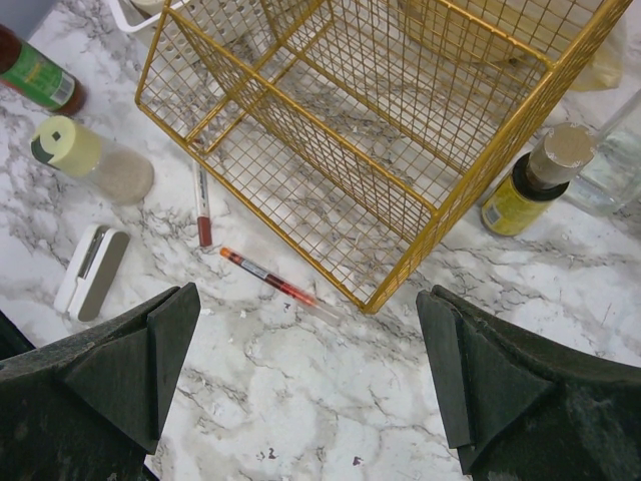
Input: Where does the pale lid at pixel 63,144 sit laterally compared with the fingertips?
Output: 22.5 cm to the left
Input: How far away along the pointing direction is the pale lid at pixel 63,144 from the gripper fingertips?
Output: 21.0 cm
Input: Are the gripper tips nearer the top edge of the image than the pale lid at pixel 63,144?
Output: no
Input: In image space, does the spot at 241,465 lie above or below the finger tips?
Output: below
